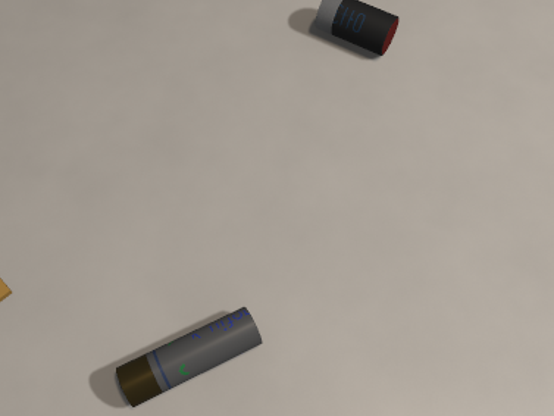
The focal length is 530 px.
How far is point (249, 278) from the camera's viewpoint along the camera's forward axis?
0.292m

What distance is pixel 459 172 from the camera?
1.086 ft

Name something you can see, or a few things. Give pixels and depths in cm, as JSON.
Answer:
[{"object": "battery", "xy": [188, 356], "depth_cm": 24.9}]

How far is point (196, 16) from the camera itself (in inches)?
15.48

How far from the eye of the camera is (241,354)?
0.888ft

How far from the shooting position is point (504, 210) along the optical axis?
31.8cm

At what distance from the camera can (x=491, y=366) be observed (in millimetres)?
271

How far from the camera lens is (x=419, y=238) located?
1.009 feet

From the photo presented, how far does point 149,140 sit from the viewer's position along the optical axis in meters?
0.338
